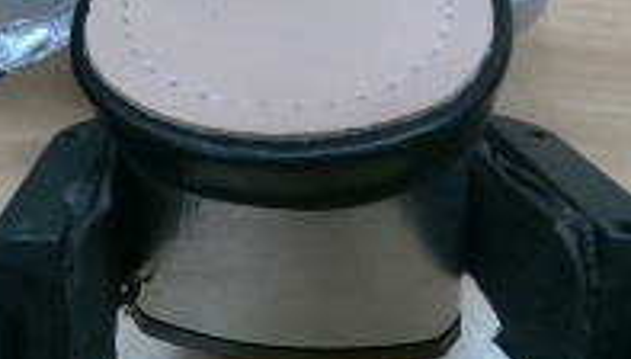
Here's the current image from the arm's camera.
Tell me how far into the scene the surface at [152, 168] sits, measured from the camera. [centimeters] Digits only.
6.9

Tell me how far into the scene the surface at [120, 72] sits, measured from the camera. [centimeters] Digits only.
6.9

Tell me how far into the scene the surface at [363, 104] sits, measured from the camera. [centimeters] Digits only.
6.6

